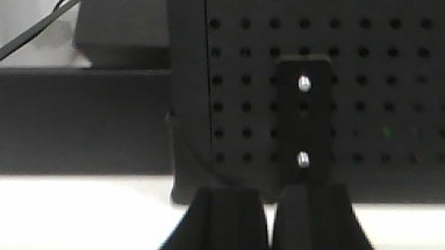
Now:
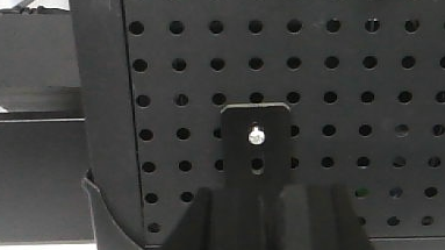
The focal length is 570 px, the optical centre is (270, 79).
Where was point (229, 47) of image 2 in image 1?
[284, 10]
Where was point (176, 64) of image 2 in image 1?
[242, 23]
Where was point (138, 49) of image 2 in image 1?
[214, 11]
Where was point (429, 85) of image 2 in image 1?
[443, 43]
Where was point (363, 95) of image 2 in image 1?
[389, 51]
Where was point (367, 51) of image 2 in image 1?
[394, 15]
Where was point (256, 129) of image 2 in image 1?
[303, 78]
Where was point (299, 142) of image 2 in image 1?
[337, 89]
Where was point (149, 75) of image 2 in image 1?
[221, 31]
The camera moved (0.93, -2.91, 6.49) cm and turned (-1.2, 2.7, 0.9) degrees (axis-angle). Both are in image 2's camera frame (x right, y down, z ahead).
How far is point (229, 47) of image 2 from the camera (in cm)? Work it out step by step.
In image 1: (284, 10)
Lens distortion: small
Corrected for the turn = (284, 10) rotated by (1.2, -2.7, -0.9) degrees = (256, -2)
Disparity in y = -2 - 47 = -49 px
Pixels from centre = -2 - 79 = -81 px
Depth = (focal length * move down - pixels from centre * move ahead) / disparity = (570 * (-2.91) - (-81) * 6.49) / (-49) = (-1658.7 - (-525.69)) / (-49) = -1133.01 / (-49) = 23.1 cm
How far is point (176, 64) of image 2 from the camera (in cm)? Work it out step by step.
In image 1: (242, 23)
Lens distortion: small
Corrected for the turn = (242, 23) rotated by (1.2, -2.7, -0.9) degrees = (214, 11)
Disparity in y = 11 - 64 = -53 px
Pixels from centre = 11 - 79 = -68 px
Depth = (focal length * move down - pixels from centre * move ahead) / disparity = (570 * (-2.91) - (-68) * 6.49) / (-53) = (-1658.7 - (-441.32)) / (-53) = -1217.38 / (-53) = 23.0 cm
